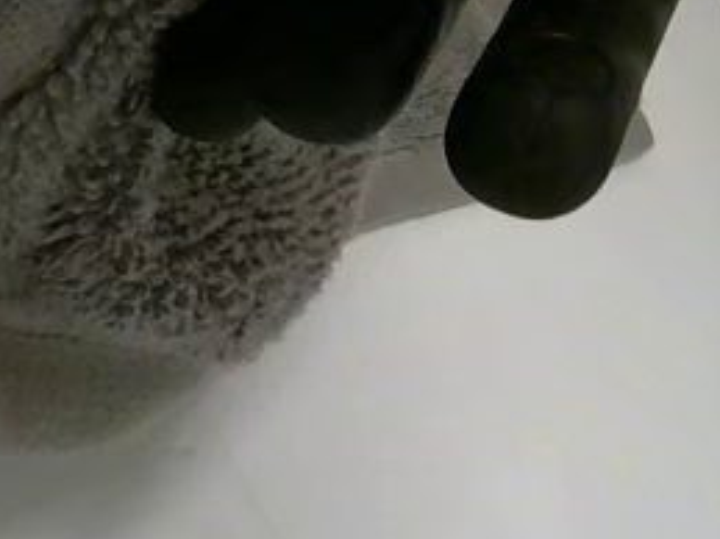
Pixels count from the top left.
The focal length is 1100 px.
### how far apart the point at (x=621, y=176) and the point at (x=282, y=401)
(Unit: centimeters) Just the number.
22.3

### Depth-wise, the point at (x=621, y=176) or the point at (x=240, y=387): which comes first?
point at (x=240, y=387)

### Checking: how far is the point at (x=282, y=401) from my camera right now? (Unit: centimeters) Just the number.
21.8

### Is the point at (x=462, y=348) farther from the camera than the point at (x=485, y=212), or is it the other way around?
point at (x=485, y=212)

